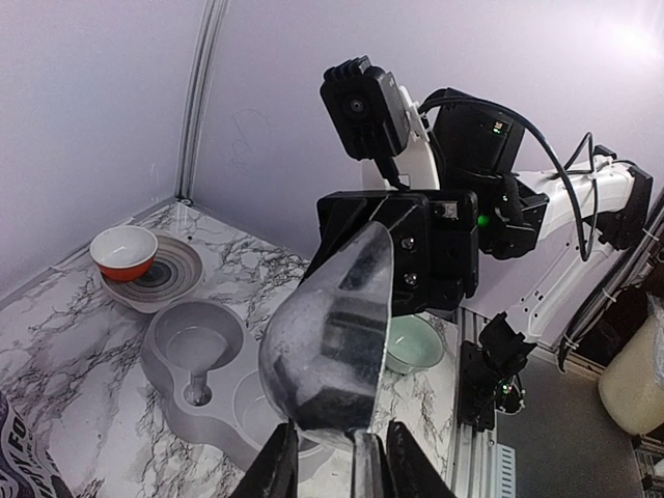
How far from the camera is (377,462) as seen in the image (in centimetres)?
7.6

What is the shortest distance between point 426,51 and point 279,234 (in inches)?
20.14

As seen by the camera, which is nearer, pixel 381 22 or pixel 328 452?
pixel 328 452

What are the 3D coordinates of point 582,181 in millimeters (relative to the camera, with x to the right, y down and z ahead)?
(263, -81, 309)

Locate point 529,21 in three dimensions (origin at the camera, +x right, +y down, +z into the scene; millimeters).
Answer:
(335, -412, 456)

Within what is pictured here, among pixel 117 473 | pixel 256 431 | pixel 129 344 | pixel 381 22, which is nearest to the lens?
pixel 117 473

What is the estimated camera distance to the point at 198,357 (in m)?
0.450

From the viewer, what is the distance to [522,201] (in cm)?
28.3

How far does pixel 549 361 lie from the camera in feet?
2.248

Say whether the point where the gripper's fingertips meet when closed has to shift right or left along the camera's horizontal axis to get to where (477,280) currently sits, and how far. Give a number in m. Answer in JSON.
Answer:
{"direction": "right", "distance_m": 0.085}

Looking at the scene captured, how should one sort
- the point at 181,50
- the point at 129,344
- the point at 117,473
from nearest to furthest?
the point at 117,473 → the point at 129,344 → the point at 181,50

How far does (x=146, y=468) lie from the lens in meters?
0.306

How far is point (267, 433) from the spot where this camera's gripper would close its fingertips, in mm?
359

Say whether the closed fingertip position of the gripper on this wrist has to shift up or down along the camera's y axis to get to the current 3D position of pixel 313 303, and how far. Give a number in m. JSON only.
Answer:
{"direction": "up", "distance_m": 0.040}

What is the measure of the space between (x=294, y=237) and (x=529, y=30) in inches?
25.83

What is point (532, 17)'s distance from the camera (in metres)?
0.450

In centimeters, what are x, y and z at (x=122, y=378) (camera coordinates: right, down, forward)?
(-28.6, 16.2, 38.6)

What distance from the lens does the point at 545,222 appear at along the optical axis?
11.57 inches

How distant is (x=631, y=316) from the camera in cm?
60.9

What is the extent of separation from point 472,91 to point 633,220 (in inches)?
13.95

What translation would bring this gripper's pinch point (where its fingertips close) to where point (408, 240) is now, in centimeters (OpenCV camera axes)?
(3.5, -6.1, 8.7)

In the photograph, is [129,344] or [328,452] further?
[129,344]

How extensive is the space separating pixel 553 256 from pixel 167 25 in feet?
3.011

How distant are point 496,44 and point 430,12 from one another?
0.130 m

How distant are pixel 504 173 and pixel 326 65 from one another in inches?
19.54

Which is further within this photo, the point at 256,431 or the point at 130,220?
the point at 130,220

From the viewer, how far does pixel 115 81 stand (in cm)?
47.9
